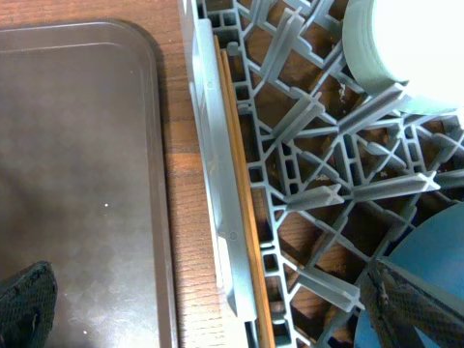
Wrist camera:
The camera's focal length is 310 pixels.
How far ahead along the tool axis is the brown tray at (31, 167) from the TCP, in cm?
16.4 centimeters.
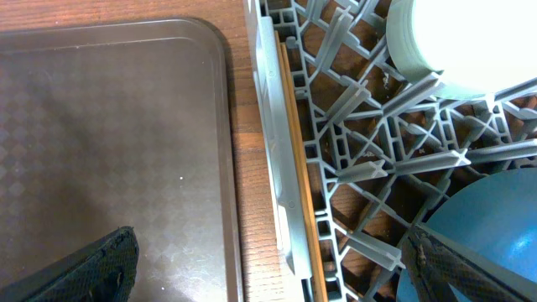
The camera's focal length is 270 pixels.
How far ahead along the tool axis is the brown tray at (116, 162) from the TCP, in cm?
15.5 centimeters.
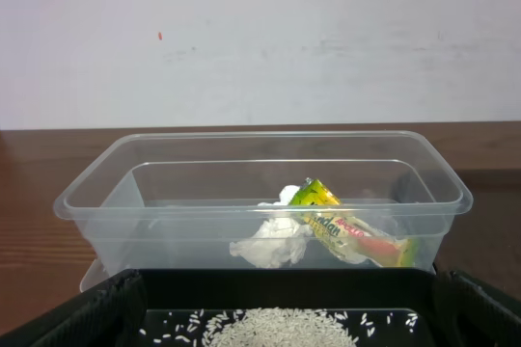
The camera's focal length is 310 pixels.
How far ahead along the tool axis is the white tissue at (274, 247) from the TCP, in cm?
12.7 centimeters.
